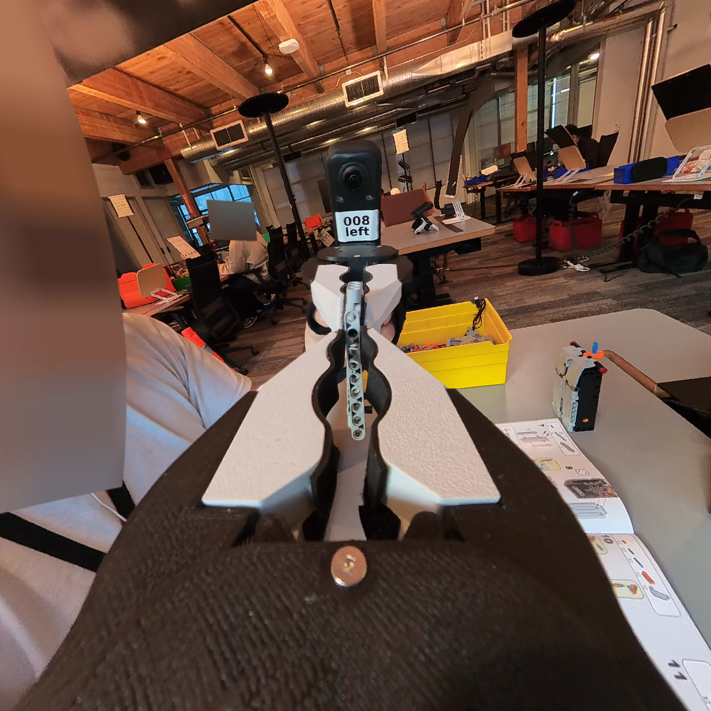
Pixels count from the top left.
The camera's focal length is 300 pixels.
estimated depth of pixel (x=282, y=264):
3755 millimeters.
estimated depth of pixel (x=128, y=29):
2183 millimeters.
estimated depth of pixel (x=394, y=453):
74 millimeters.
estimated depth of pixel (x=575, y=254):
3243 millimeters.
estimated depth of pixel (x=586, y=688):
38 millimeters.
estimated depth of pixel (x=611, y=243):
3263 millimeters.
